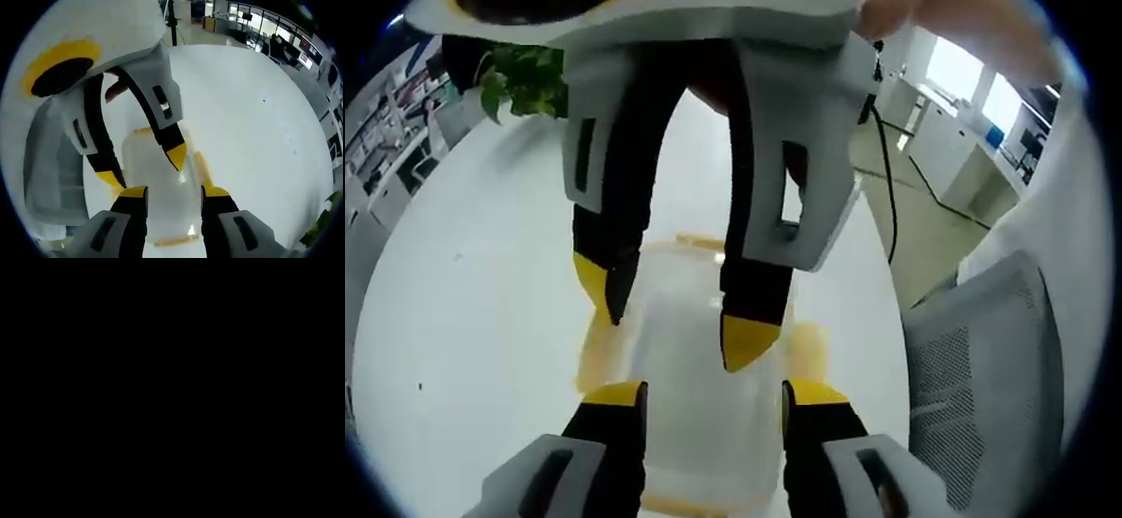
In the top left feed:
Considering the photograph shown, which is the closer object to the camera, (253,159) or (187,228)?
(187,228)

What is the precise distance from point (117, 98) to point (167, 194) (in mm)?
309

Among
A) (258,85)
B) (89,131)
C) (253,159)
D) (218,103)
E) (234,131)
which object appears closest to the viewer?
(89,131)

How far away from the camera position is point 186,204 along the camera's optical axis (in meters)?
0.183

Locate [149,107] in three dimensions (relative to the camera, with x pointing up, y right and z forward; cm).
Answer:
(1.8, -1.8, 8.2)

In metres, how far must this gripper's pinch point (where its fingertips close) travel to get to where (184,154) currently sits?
0.034

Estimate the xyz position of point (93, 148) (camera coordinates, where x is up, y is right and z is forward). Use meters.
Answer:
(-0.014, -0.066, 0.077)

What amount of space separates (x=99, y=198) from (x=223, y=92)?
44.6 centimetres

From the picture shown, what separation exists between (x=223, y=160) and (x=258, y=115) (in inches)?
7.56

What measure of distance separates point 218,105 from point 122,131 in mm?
258

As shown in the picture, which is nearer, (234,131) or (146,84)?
(146,84)

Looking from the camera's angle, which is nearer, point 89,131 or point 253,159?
point 89,131

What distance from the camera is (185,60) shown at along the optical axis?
41.2 centimetres

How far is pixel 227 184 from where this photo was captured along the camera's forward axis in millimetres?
194

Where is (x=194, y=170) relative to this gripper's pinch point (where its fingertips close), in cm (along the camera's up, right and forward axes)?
(-2.1, 3.1, 8.6)

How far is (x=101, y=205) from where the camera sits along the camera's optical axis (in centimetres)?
18.0

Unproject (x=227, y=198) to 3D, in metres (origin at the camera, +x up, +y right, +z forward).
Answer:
(-0.055, 0.045, 0.074)

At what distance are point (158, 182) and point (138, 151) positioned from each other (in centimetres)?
8.0

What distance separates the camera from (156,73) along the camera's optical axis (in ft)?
0.222

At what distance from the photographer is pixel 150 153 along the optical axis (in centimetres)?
23.5

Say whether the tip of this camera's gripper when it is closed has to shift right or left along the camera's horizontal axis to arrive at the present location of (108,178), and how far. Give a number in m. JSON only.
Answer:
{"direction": "left", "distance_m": 0.079}

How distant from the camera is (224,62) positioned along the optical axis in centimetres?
40.4

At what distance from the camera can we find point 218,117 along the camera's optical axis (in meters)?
0.267

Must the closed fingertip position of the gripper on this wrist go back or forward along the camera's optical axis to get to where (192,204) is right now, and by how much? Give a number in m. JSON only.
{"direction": "forward", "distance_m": 0.055}

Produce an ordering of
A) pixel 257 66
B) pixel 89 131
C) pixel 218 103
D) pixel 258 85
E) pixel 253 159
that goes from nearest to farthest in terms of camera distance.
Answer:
pixel 89 131 → pixel 253 159 → pixel 218 103 → pixel 258 85 → pixel 257 66

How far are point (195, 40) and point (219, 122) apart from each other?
323.9cm

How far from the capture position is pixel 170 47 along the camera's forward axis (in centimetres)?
50.8
